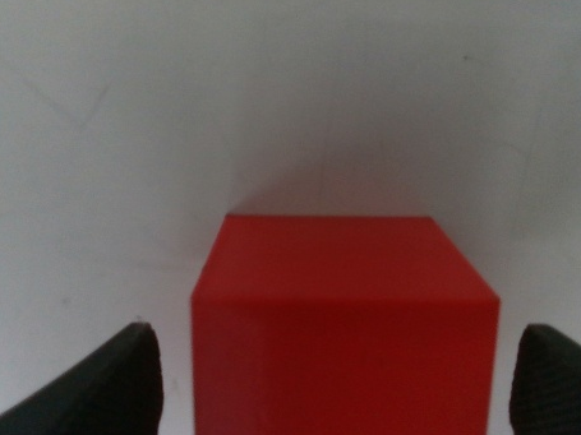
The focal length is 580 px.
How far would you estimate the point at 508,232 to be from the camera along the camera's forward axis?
0.134m

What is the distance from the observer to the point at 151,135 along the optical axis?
12.7 cm

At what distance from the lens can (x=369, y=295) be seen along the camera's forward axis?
87 millimetres

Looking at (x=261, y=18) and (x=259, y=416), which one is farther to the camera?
(x=261, y=18)

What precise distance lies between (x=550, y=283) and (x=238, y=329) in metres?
0.087

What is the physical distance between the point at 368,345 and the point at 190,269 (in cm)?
6.0

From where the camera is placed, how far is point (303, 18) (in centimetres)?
12.2

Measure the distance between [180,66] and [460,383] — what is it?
0.275 ft

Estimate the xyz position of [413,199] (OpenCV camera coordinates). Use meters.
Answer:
(0.028, -0.004, 0.131)

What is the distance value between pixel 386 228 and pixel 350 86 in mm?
32

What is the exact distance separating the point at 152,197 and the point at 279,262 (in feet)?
0.140

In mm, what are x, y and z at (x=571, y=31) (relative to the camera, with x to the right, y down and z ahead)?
(60, -40, 123)

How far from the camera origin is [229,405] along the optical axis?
0.289 feet

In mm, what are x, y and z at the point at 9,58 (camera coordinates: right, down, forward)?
(-60, -34, 124)

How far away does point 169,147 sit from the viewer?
12.8 cm

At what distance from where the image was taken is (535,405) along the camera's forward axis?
0.108m

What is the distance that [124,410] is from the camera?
10.0 centimetres

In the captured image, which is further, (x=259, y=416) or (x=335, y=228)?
(x=335, y=228)

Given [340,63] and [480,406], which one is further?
[340,63]

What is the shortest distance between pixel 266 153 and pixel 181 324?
0.046 metres

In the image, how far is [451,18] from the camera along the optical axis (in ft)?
0.401
